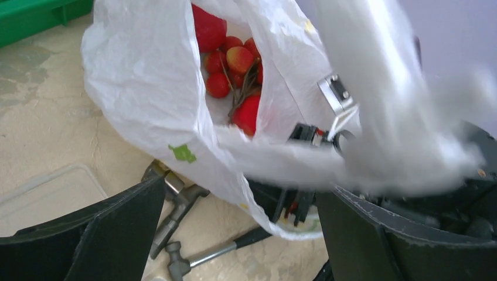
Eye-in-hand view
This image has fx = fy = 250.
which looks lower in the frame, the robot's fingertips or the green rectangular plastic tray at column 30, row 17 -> The robot's fingertips.
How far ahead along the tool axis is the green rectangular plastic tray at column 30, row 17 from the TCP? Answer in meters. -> Approximately 0.175 meters.
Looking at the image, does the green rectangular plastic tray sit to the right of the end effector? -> No.
